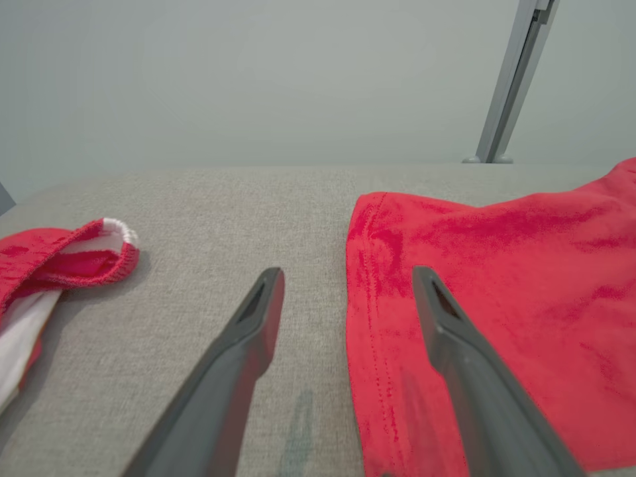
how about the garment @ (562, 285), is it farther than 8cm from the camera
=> yep
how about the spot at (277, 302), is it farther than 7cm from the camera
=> yep
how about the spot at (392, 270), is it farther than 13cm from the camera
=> yep
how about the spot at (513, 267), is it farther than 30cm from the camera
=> nope
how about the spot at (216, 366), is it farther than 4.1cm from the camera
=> yep
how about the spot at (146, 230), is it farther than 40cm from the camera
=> nope
